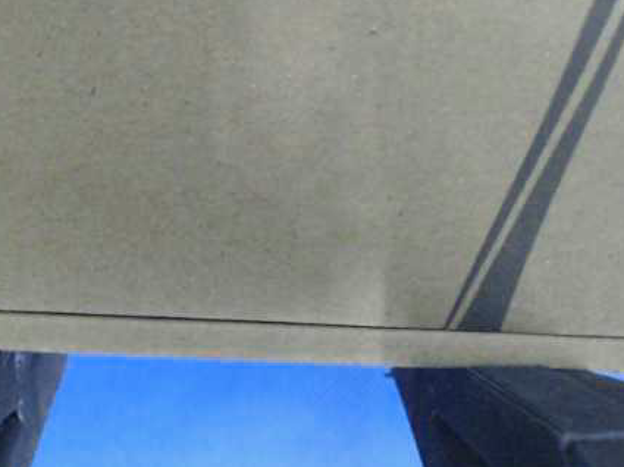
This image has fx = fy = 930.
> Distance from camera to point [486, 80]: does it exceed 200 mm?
no
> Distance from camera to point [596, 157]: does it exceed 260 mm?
no
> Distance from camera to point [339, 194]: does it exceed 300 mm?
no
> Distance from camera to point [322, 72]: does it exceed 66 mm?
yes
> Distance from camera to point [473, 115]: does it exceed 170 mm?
no
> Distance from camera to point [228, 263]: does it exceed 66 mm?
yes
